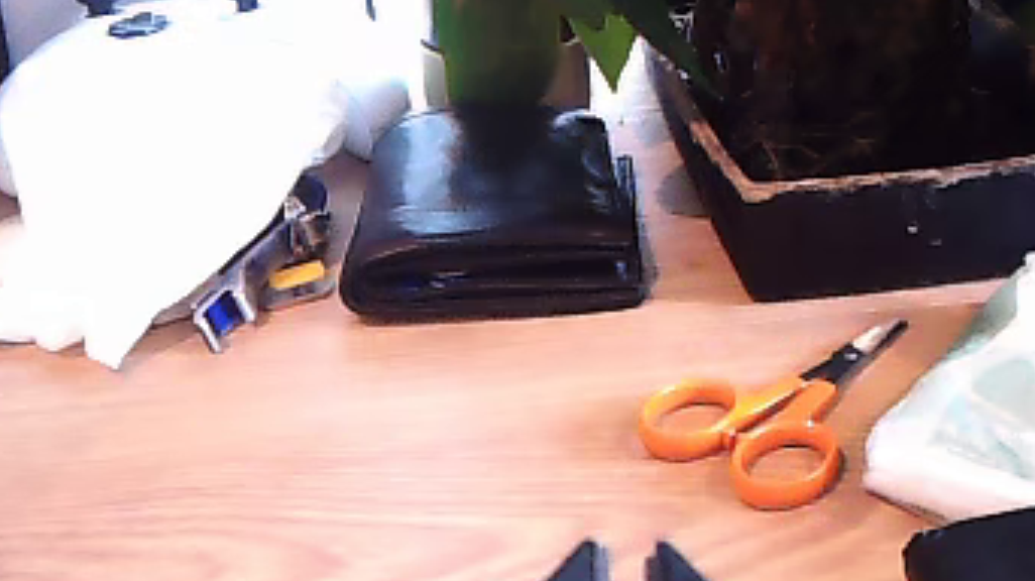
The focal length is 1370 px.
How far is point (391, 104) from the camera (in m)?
0.53
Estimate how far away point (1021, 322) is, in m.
0.38
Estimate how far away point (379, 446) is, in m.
0.38
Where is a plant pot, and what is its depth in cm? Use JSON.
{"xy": [936, 225], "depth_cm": 42.1}
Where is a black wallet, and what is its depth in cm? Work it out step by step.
Location: (500, 210)
Edges: (359, 218), (634, 208)
Size in the image = √((634 - 359)² + (218 - 208)²) = 275 px
Physical size ≈ 8.9 cm
Depth = focal length · physical size / size in the image = 1370 · 8.9 / 275 = 44.3 cm
